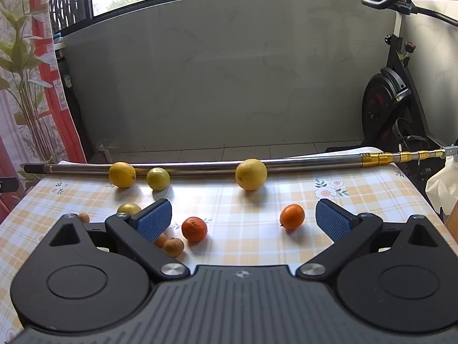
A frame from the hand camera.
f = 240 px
- nearest to cam (the mandarin|the big yellow lemon): The mandarin.
- true width of the big yellow lemon: 5.8 cm.
- spatial distance the mandarin at (194, 228) to the big yellow lemon at (250, 174): 13.8 cm.
